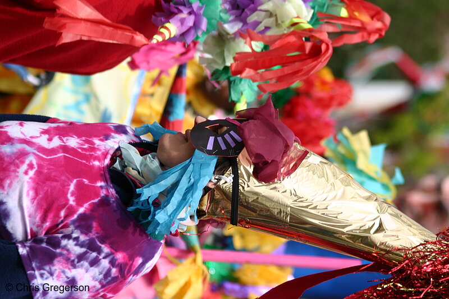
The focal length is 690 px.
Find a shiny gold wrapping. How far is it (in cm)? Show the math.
Location: (321, 211)
Edges: (211, 191), (435, 236)
Size in the image = sqrt((435 - 211)^2 + (236 - 191)^2) = 228 px
True size: about 40.1 cm
Depth = focal length * true size / size in the image = 690 * 40.1 / 228 = 121.4 cm
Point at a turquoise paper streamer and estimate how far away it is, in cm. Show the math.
Location: (176, 194)
Edges: (146, 224), (210, 156)
Size in the image = sqrt((210 - 146)^2 + (224 - 156)^2) = 93 px
True size: about 15.9 cm
Depth = focal length * true size / size in the image = 690 * 15.9 / 93 = 118.0 cm
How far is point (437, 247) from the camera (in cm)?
116.9
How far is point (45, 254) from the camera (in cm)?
113.9
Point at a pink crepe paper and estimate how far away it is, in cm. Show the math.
Location: (266, 141)
Edges: (256, 107), (276, 179)
Size in the image = sqrt((276 - 256)^2 + (179 - 107)^2) = 75 px
True size: about 12.8 cm
Depth = focal length * true size / size in the image = 690 * 12.8 / 75 = 117.8 cm
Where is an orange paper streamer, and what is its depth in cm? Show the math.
Location: (283, 57)
Edges: (230, 70), (331, 46)
Size in the image = sqrt((331 - 230)^2 + (70 - 46)^2) = 104 px
True size: about 21.2 cm
Depth = focal length * true size / size in the image = 690 * 21.2 / 104 = 140.7 cm
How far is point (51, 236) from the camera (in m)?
1.15
